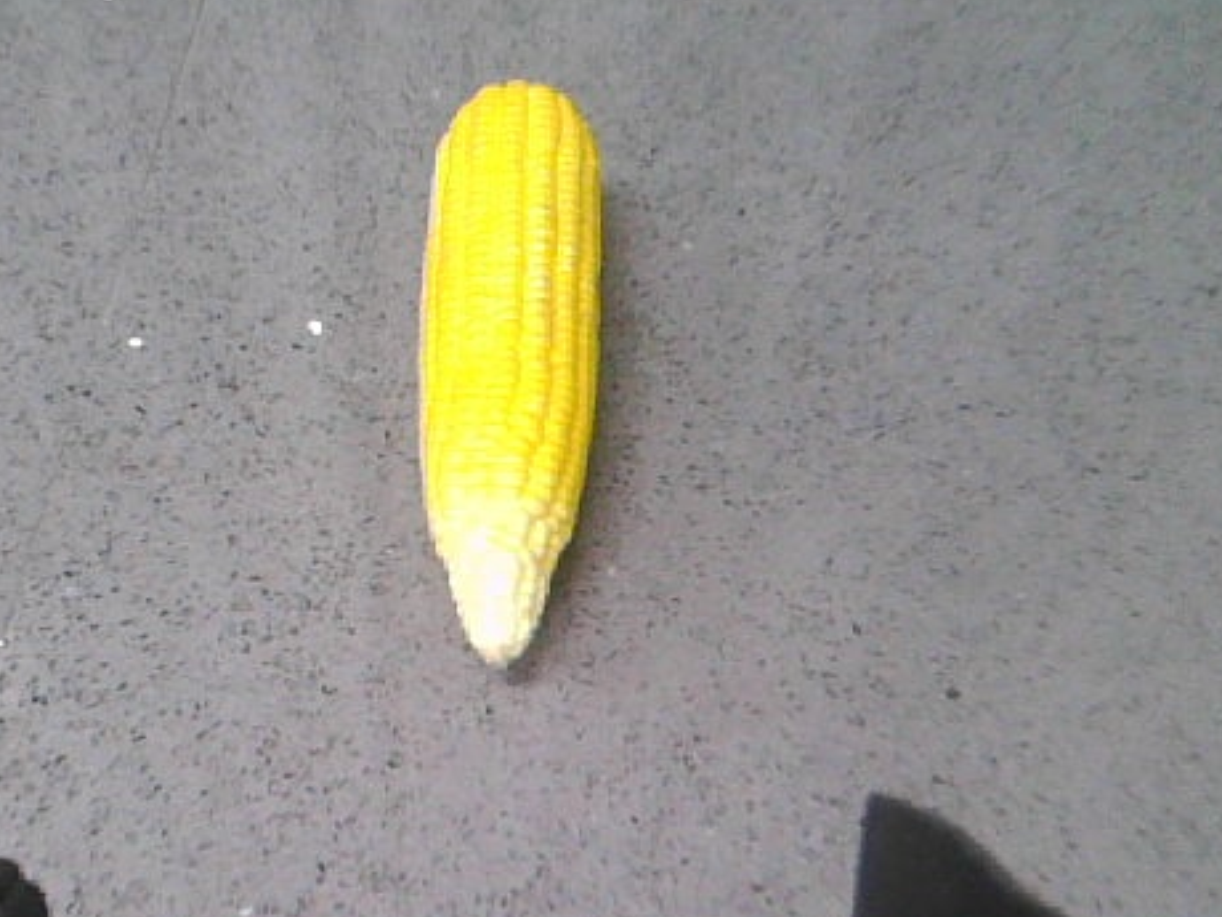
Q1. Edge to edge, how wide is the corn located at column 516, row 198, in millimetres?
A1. 45 millimeters

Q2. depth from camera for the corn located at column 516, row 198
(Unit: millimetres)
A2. 351 millimeters

